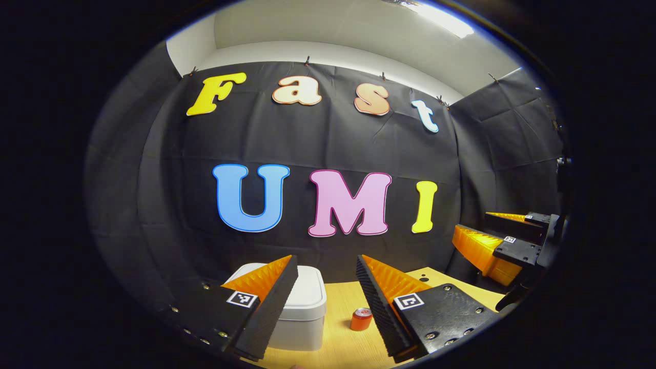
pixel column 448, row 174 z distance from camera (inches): 30.6
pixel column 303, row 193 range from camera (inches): 26.5
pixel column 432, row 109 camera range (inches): 30.4
